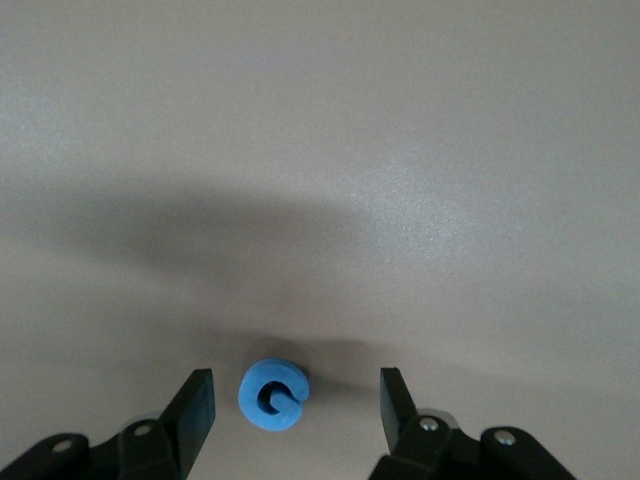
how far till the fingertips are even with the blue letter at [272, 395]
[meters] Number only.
0.012
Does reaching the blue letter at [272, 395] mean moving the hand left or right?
left
